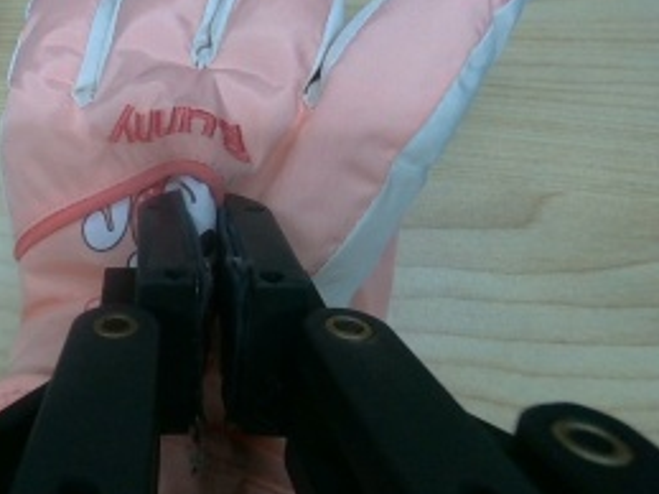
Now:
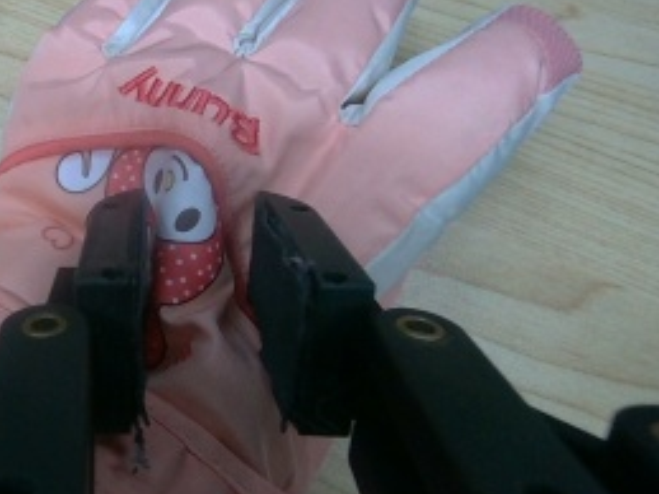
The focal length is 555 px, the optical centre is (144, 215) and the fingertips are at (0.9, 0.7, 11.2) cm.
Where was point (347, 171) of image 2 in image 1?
[318, 147]
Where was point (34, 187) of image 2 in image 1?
[65, 257]
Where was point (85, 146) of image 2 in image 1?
[102, 202]
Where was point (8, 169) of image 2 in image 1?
[31, 246]
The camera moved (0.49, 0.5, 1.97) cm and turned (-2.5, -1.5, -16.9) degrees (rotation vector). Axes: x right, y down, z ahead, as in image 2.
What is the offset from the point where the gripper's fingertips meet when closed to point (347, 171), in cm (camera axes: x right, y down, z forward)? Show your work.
In image 1: (318, 147)
Lens distortion: small
With the camera's turn undone = (318, 147) rotated by (2.5, 1.5, 16.9) degrees = (351, 178)
Shift in y = 178 - 171 = 7 px, too small to triangulate
Depth: about 11.3 cm
Right of the camera = (x - centre x) * depth / focal length = (347 - 144) * 11.3 / 555 = 4.1 cm
Down from the camera = (y - centre y) * depth / focal length = (171 - 215) * 11.3 / 555 = -0.9 cm
From the fingertips = (right, down, depth) - fingertips = (4.1, -0.9, 11.3) - (0.9, 0.7, 11.2) = (3.2, -1.6, 0.1) cm
Between the fingers? maybe
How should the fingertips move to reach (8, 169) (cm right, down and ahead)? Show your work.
In image 1: (31, 246)
Lens distortion: small
With the camera's turn undone = (31, 246) rotated by (2.5, 1.5, 16.9) degrees = (45, 190)
Shift in x = 45 - 8 = 37 px
Pixels from centre = 45 - 144 = -99 px
Depth = (focal length * move right - pixels from centre * move ahead) / shift = (555 * 0.49 - (-99) * 1.97) / 37 = (271.95 - (-195.03)) / 37 = 466.98 / 37 = 12.6 cm
Right of the camera = (x - centre x) * depth / focal length = (8 - 144) * 12.6 / 555 = -3.1 cm
Down from the camera = (y - centre y) * depth / focal length = (169 - 215) * 12.6 / 555 = -1.0 cm
From the fingertips = (right, down, depth) - fingertips = (-3.1, -1.0, 12.6) - (0.9, 0.7, 11.2) = (-4.0, -1.7, 1.4) cm
Between the fingers? no
